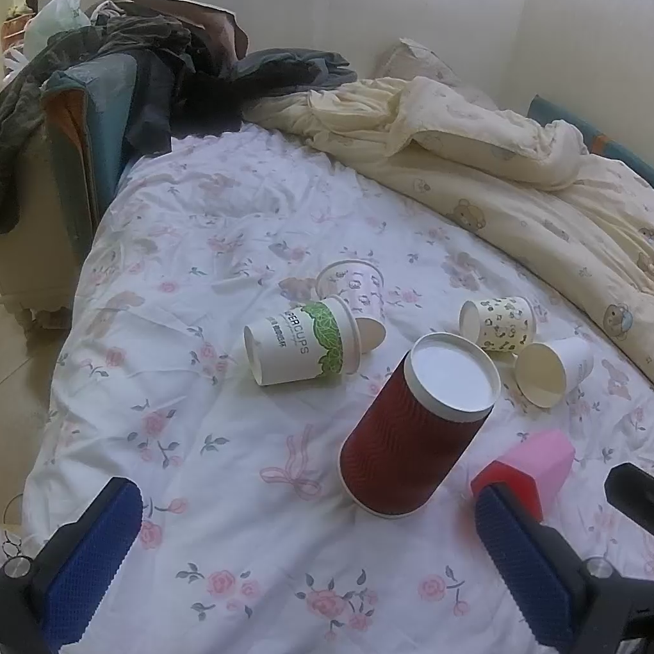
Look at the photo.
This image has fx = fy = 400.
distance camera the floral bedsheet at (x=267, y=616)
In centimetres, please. Around 21 centimetres.
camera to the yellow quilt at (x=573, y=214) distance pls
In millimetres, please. Around 580 millimetres.
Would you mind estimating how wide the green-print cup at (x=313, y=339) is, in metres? Around 0.06 metres.
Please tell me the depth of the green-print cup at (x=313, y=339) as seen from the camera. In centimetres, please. Around 31 centimetres.
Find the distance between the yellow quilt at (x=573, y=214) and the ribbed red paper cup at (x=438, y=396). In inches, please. Around 26 inches.
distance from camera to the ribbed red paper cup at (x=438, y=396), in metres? Around 0.20 metres.
